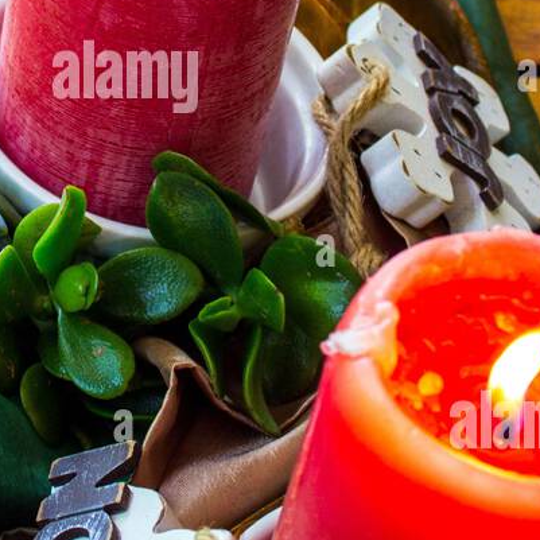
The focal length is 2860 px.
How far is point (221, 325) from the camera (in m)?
0.77
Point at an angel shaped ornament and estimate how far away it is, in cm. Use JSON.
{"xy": [431, 133], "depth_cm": 82.1}
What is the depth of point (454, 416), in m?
0.65
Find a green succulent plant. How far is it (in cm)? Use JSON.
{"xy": [150, 292], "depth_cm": 77.0}
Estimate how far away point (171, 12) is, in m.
0.75
